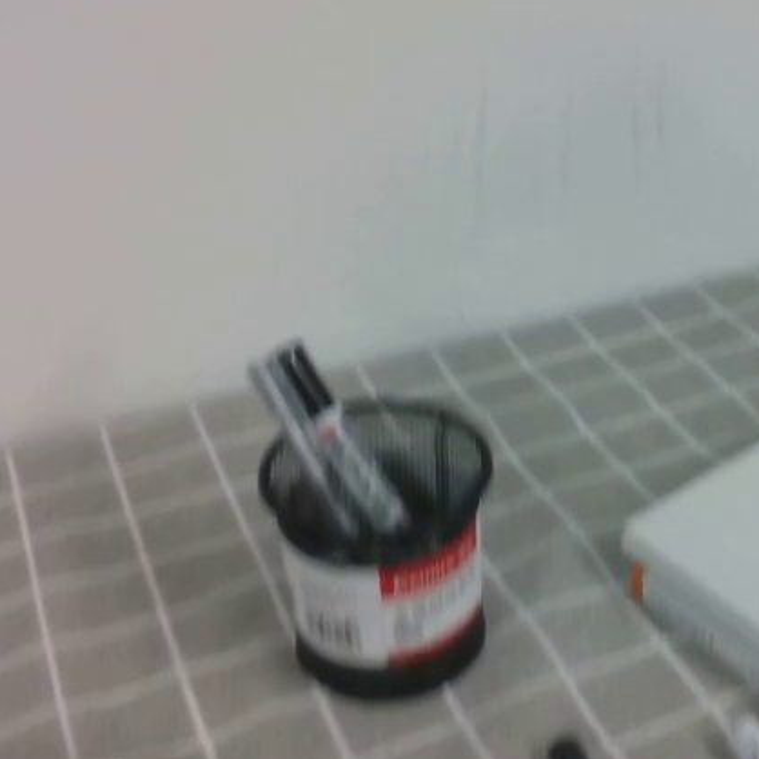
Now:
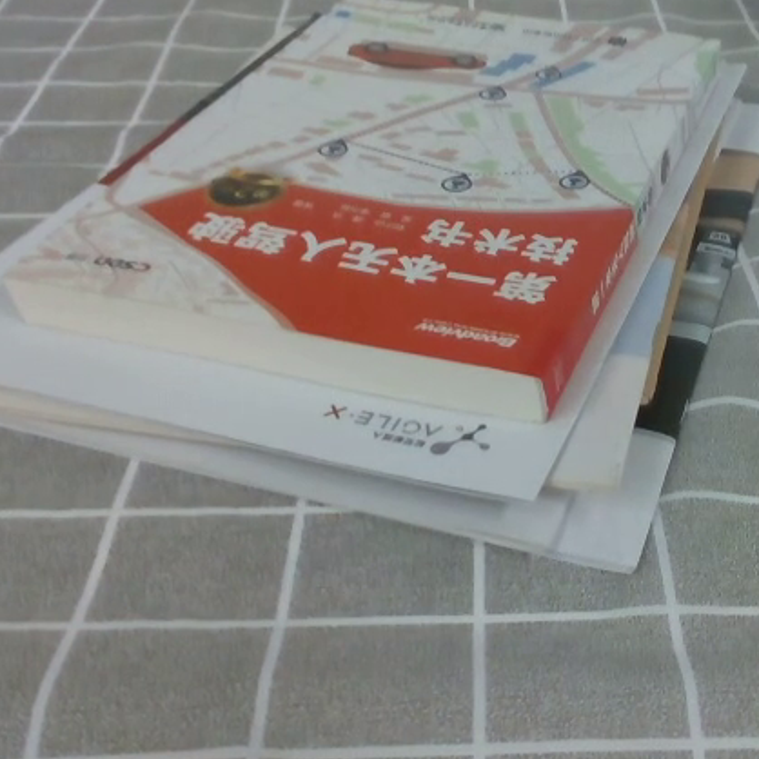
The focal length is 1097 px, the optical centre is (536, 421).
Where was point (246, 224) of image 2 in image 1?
out of view
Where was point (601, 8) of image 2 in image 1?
out of view
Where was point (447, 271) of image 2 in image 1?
out of view
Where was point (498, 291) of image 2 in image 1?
out of view
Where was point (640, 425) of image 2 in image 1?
out of view
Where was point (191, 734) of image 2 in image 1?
out of view
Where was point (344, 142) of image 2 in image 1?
out of view
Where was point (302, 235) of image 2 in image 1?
out of view
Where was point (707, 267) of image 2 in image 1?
out of view
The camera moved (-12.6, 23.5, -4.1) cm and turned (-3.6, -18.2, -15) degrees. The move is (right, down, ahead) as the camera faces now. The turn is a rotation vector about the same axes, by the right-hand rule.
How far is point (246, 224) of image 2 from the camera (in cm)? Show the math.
Match in image 1: out of view, so can't triangulate
Depth ≈ 35.5 cm
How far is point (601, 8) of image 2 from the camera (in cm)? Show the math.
Match in image 1: out of view, so can't triangulate
Depth ≈ 58.2 cm
